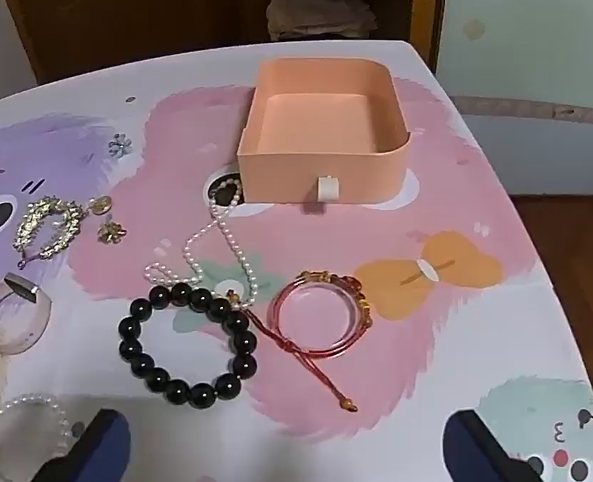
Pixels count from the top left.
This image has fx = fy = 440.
Distance between the surface at column 402, row 472 and the surface at column 288, row 195 please
A rough figure will do. Answer in a sentence.
The distance from the surface at column 402, row 472 to the surface at column 288, row 195 is 9 inches.
Which sits further from the lens, the surface at column 288, row 195 or the surface at column 555, row 241? Answer in a sentence.
Of the surface at column 555, row 241 and the surface at column 288, row 195, the more distant from the viewpoint is the surface at column 555, row 241.
What's the distance between the surface at column 68, row 409 and the surface at column 11, row 320? A rough figure will do. Answer in a sentence.
The vector from the surface at column 68, row 409 to the surface at column 11, row 320 has a length of 4 inches.
What's the z-distance of the surface at column 68, row 409 from the camera? A rough figure will do. Answer in a sentence.
From where the picture was taken, the surface at column 68, row 409 is about 9 inches away.
